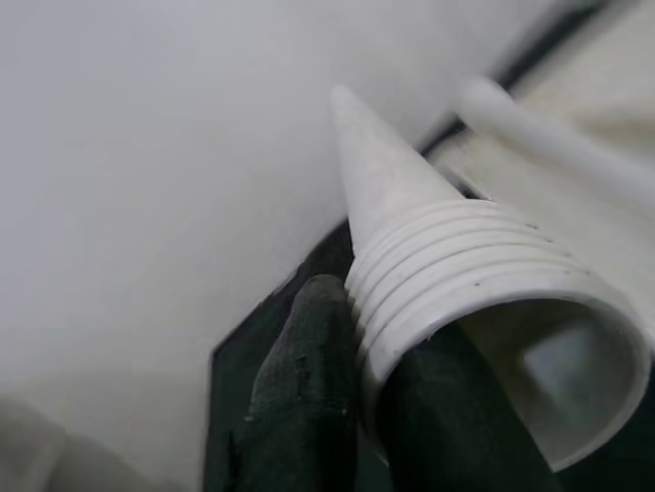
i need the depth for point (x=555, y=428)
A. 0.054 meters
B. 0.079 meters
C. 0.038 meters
B
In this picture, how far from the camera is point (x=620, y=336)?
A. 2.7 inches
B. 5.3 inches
A
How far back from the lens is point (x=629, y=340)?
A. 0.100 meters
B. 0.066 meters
B
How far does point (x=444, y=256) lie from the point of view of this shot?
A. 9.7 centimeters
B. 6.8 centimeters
B
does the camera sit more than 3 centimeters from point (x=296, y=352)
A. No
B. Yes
B
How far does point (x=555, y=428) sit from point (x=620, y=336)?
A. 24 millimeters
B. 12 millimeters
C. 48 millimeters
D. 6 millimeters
A
